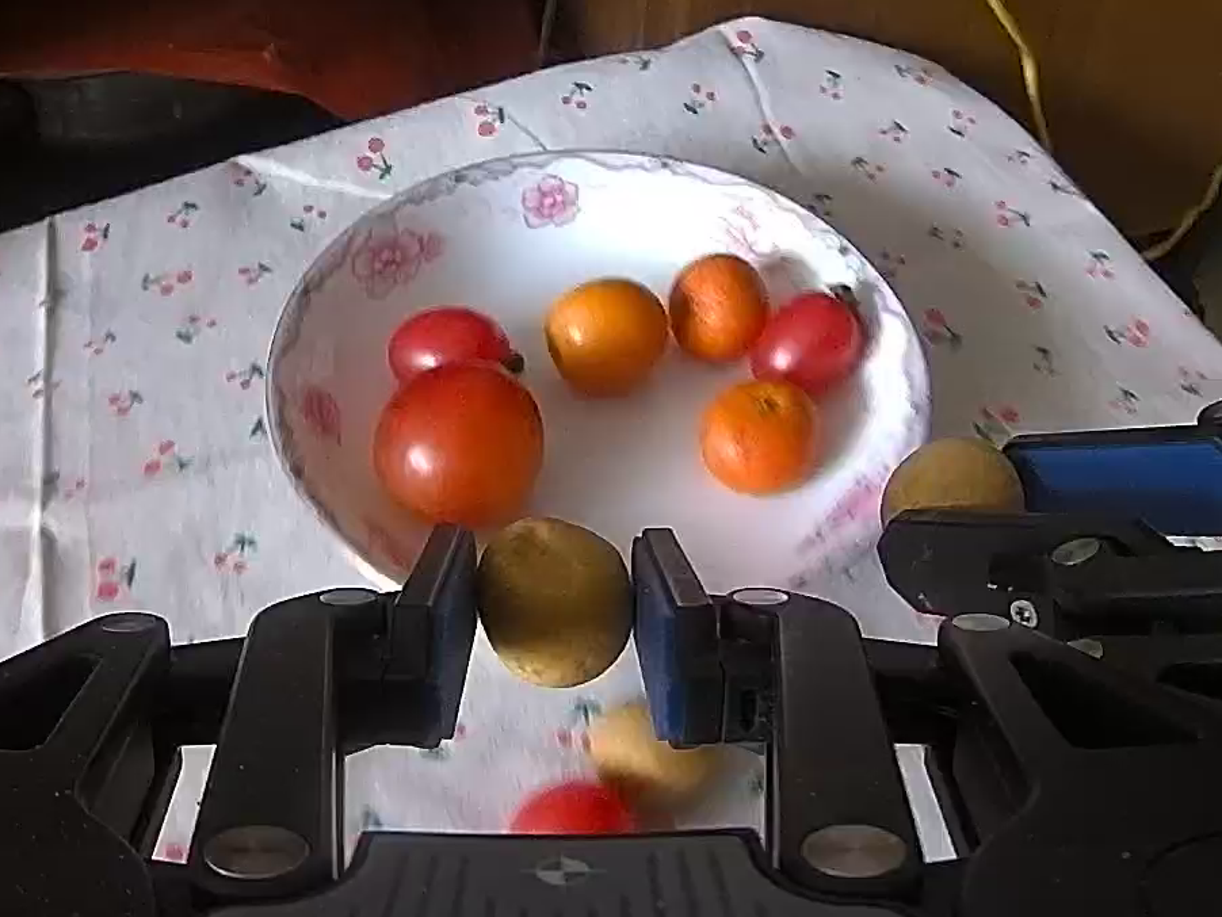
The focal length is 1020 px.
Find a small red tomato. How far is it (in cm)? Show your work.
Location: (808, 342)
Opposite edges: (766, 323), (863, 352)
Span in pixels = √((863 - 766)² + (352 - 323)²) = 101 px
Real span ≈ 3.0 cm
Distance = focal length · real span / span in pixels = 1020 · 3.0 / 101 = 30.3 cm
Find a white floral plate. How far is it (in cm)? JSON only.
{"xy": [499, 239], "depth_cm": 33.4}
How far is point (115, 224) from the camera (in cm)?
35.8
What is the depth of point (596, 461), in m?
0.283
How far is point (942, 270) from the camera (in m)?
0.350
